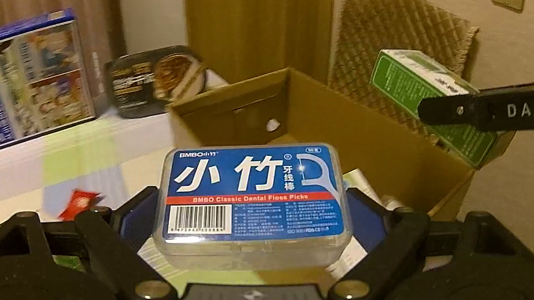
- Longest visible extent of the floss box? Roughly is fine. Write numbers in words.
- Eight centimetres.
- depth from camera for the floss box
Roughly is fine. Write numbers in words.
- Thirteen centimetres.
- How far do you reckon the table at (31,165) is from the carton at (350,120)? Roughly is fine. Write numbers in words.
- Fifty-five centimetres.
